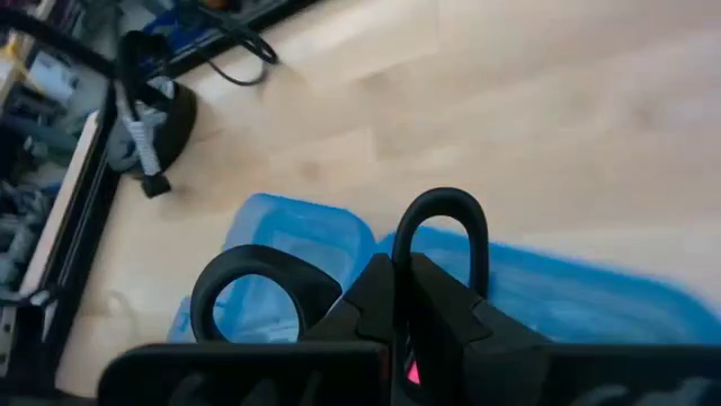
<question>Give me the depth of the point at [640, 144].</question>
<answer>Maybe 17.8 centimetres.</answer>
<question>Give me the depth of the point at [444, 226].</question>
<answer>Looks like 22.0 centimetres.</answer>
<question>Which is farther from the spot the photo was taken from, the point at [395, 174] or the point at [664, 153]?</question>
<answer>the point at [395, 174]</answer>
